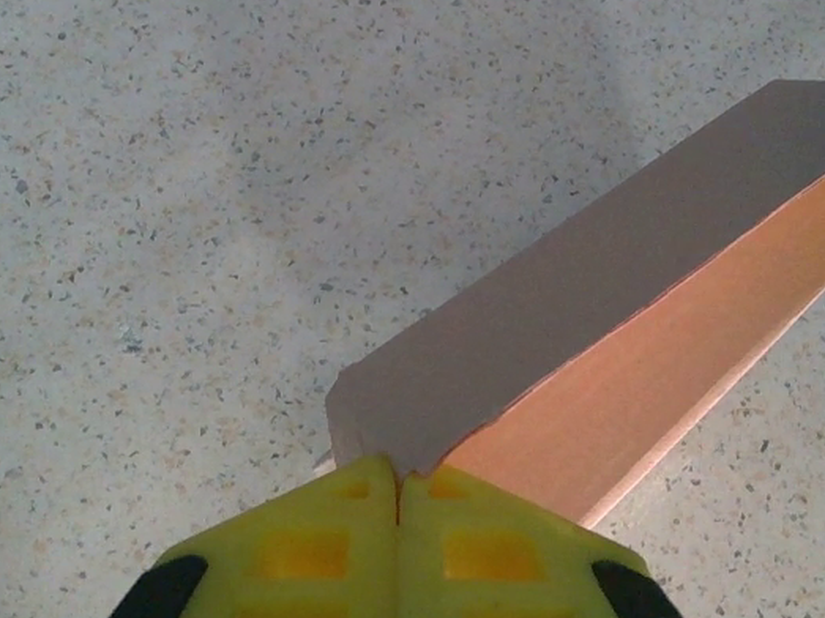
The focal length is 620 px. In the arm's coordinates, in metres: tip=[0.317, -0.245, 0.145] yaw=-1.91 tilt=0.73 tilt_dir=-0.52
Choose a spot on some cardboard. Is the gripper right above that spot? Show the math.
Cardboard: pixel (633, 312)
Spot straight below the gripper: (339, 449)
Error right in the image ≈ 0.040 m
Error up in the image ≈ 0.028 m
Image right, in the arm's axes = (cos(yaw), sin(yaw)) = (cos(-1.91), sin(-1.91)) = (-0.333, -0.943)
Image up, in the arm's axes = (-sin(yaw), cos(yaw)) = (0.943, -0.333)
Move = error right · image right + error up · image up = 0.040 · (-0.333, -0.943) + 0.028 · (0.943, -0.333) = (0.013, -0.047) m
New position = tip + move = (0.317, -0.245) + (0.013, -0.047) = (0.330, -0.292) m
Length of the move = √(0.013² + (-0.047)²) = 0.049 m
Lined up (within 0.02 m)? 0.049 ≥ 0.02, so no
